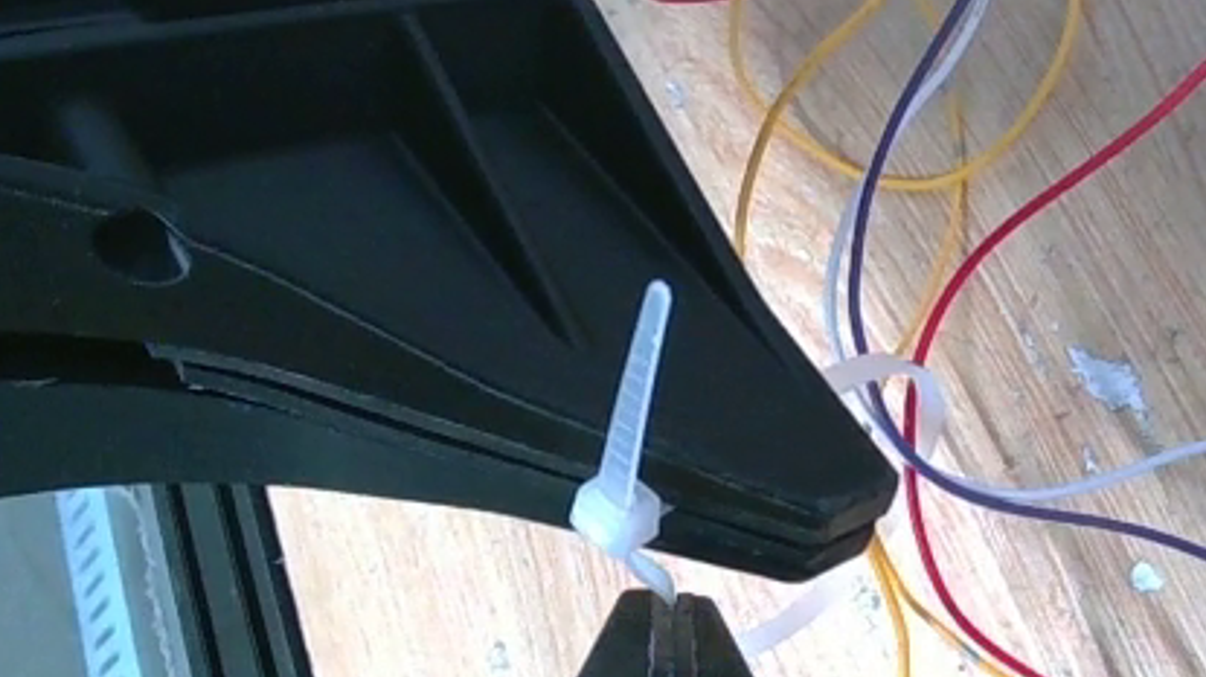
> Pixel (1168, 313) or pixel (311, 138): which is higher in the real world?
Pixel (311, 138).
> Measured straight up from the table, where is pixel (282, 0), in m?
0.135 metres.
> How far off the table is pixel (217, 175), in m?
0.138 metres.
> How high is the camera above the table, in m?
0.202 metres.
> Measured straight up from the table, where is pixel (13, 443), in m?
0.149 metres.
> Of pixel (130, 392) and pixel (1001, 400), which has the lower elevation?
Pixel (1001, 400).
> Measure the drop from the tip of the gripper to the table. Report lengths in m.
0.087 metres.
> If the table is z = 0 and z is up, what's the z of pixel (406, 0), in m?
0.123 metres.
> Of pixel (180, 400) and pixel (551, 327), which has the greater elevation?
Pixel (180, 400).
